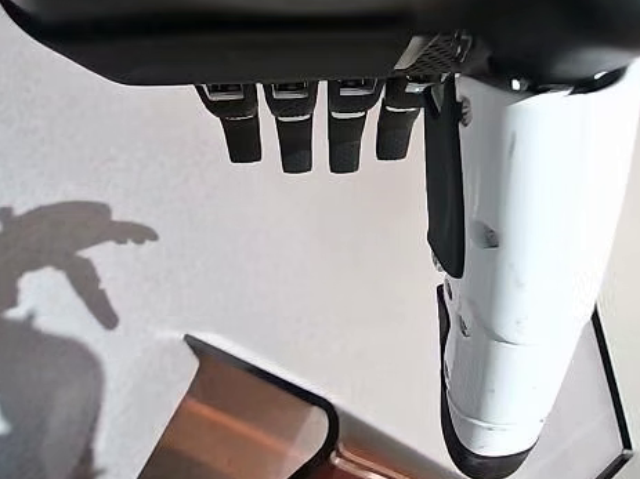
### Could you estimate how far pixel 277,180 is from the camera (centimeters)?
58.8 centimeters

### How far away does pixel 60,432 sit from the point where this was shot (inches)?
16.4 inches

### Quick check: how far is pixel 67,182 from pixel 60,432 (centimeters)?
23.3 centimeters

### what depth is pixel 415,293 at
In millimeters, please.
696 millimeters

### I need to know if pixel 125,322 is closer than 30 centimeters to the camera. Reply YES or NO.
NO

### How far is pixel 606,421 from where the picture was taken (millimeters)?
1180 millimeters

